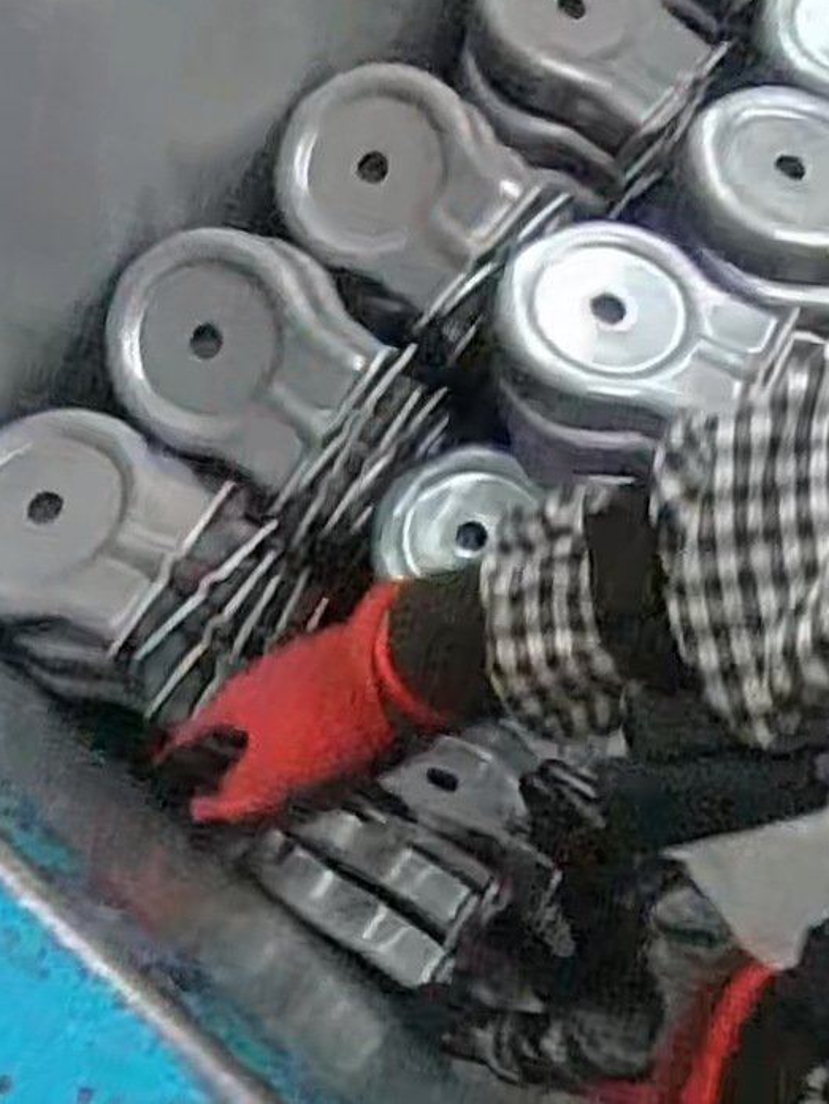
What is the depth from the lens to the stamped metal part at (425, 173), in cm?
54.2
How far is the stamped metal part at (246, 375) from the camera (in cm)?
52.7
